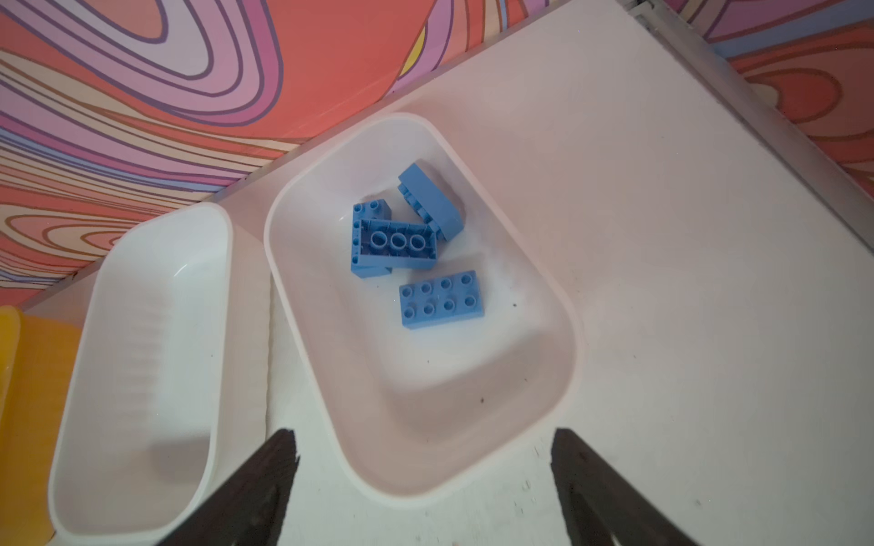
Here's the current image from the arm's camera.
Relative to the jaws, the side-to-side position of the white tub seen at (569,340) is 8.7 centimetres to the right.
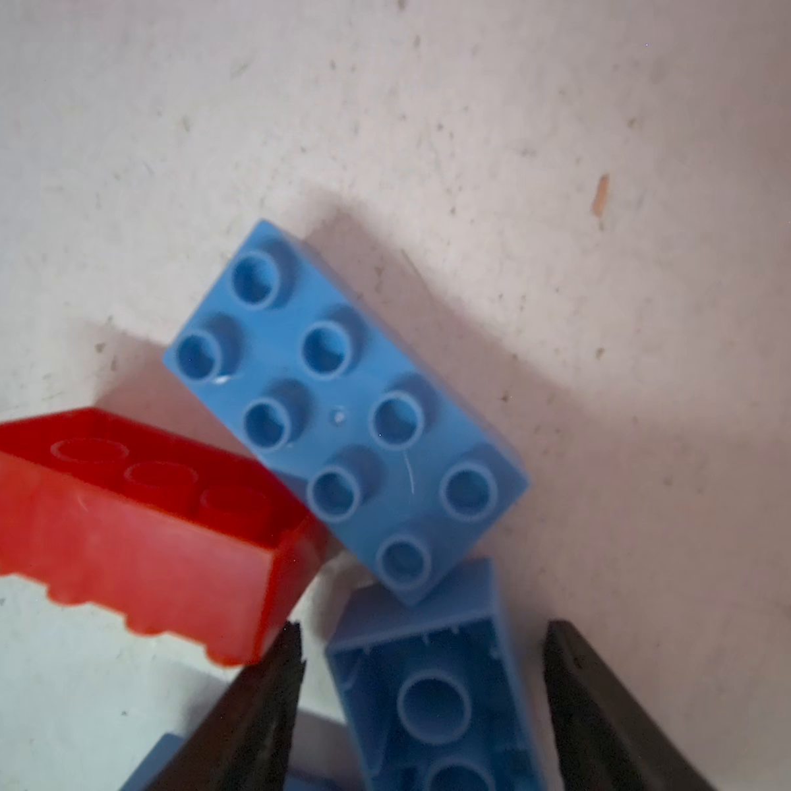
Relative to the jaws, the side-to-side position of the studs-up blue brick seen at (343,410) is 1.2 centimetres to the left.
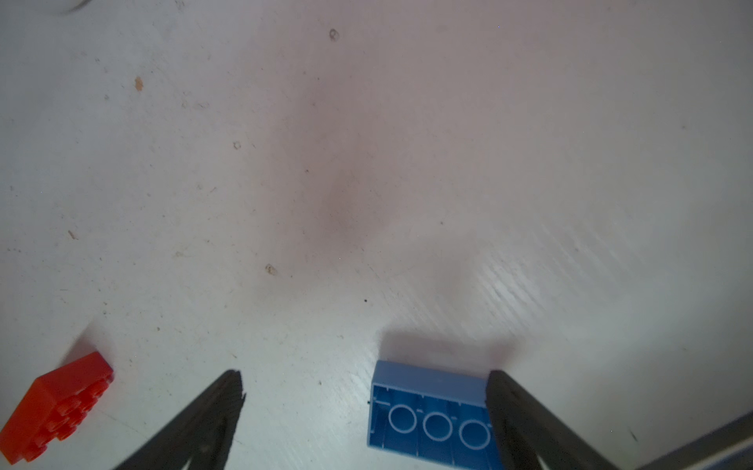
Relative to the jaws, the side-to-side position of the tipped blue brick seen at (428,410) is 3.1 centimetres to the right.
